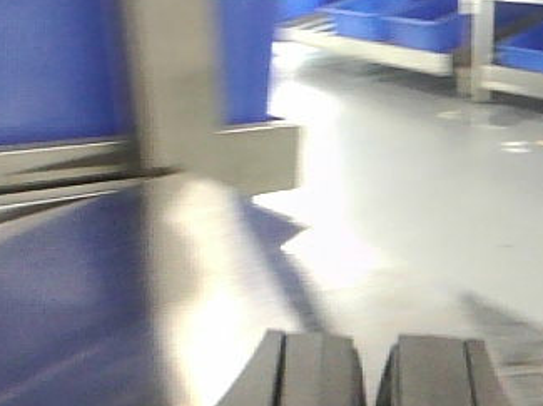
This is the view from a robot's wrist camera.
Question: Which is the closer of the two, point (x=299, y=371) or point (x=223, y=380)?
Answer: point (x=299, y=371)

Question: What is the depth value of point (x=540, y=403) in cm? Digits only.
Answer: 35.8

Question: Camera distance of point (x=233, y=124) in cm? Digits only.
Answer: 72.1

